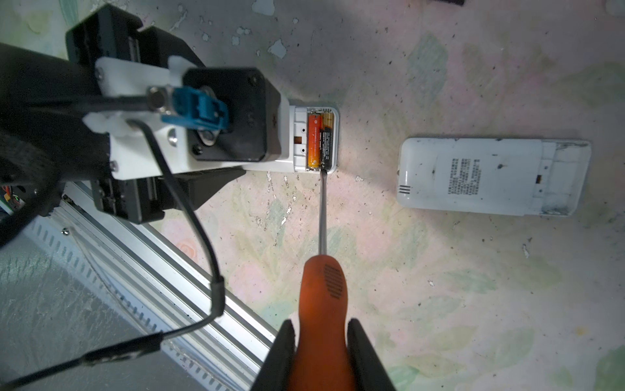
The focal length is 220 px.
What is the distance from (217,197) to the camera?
23.5 cm

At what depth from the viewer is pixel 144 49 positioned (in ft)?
0.390

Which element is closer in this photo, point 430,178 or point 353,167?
point 430,178

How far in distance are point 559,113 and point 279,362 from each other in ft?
0.794

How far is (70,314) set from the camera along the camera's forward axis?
31.1 centimetres

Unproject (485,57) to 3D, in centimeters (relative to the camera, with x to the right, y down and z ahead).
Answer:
(12.7, -10.5, 16.7)

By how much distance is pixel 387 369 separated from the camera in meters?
0.233

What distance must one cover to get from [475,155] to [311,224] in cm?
14.5

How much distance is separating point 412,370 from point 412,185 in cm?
18.3

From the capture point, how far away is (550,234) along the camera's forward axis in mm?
181

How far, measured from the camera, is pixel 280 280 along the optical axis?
23.8 cm

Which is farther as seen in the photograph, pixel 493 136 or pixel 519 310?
pixel 519 310

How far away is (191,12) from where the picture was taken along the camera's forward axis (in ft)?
0.669

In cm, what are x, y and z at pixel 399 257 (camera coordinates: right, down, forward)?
(7.7, 4.7, 20.8)

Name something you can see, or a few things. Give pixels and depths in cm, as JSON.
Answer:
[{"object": "screwdriver", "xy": [323, 298], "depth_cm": 9.2}]

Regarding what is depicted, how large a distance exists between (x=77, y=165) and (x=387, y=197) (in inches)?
7.95

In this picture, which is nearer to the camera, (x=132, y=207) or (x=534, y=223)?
(x=132, y=207)

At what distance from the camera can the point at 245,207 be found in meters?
0.230
